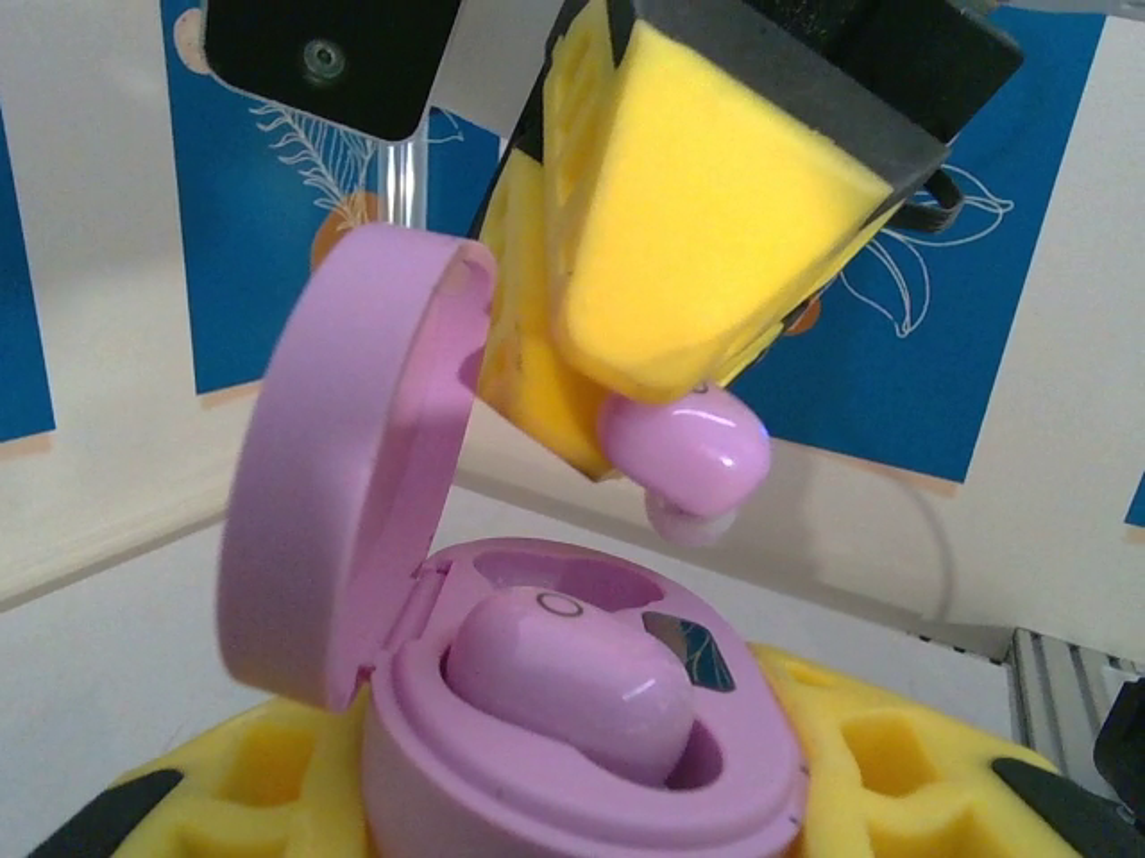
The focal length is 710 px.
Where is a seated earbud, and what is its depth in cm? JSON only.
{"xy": [564, 680], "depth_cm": 6.8}
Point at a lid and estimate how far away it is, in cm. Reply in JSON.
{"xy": [340, 483], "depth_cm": 6.2}
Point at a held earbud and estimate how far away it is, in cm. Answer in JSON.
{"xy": [689, 456], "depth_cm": 8.0}
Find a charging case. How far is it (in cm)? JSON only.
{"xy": [537, 773], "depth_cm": 6.2}
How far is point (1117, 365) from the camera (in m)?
0.570
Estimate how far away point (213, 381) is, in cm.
68.6
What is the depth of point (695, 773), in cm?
7.1
